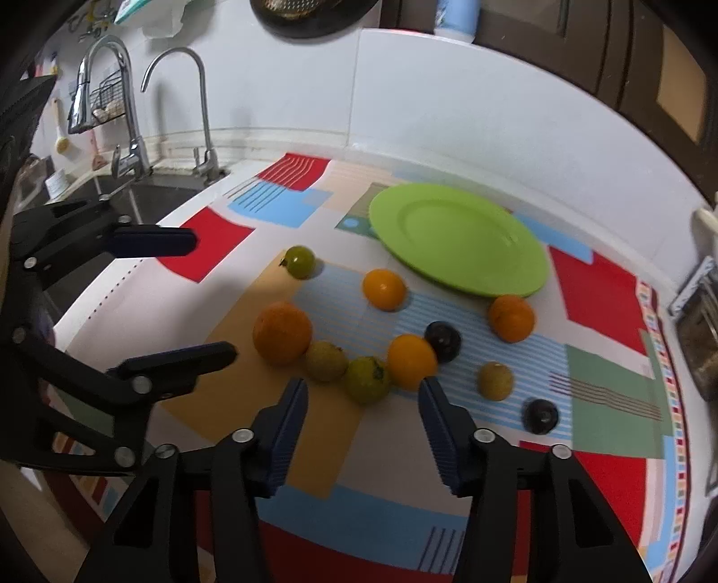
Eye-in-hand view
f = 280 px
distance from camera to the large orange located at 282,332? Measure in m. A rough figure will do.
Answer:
Approximately 0.16 m.
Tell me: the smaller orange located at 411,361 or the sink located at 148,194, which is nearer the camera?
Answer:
Should be the smaller orange.
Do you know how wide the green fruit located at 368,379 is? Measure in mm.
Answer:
Around 28 mm, I'd say.
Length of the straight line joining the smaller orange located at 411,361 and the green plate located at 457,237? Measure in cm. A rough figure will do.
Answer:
About 20 cm apart.
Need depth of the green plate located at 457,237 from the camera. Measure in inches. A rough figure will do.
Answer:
That's 12 in.
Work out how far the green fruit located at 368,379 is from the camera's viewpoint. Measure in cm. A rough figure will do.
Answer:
The camera is 16 cm from the green fruit located at 368,379.
